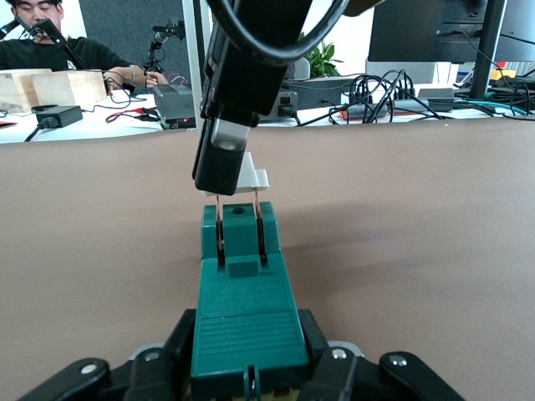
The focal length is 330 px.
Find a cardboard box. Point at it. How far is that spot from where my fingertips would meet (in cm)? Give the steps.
Where the fingertips would meet: at (249, 326), depth ≈ 16.4 cm
Cardboard box: at (62, 88), depth ≈ 85.8 cm
Forward = object depth - fingertip depth = 85.8 - 16.4 = 69.4 cm
Right of the fingertips ≈ -54.5 cm
Down from the fingertips ≈ -37.2 cm
Distance = sqrt(forward^2 + right^2 + down^2) = sqrt(69.4^2 + (-54.5)^2 + (-37.2)^2) = 95.8 cm
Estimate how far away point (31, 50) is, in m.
1.494
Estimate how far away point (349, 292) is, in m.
0.187
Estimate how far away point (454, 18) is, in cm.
77.2
